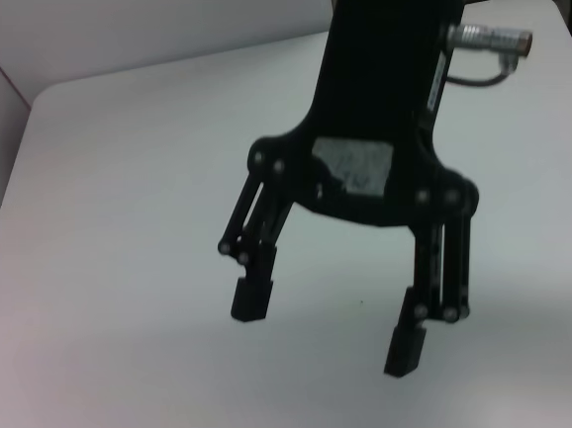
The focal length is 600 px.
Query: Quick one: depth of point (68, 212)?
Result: Roughly 0.64 m from the viewpoint.
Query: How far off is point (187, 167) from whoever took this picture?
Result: Around 0.64 m.
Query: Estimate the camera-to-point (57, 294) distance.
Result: I'd say 0.59 m.
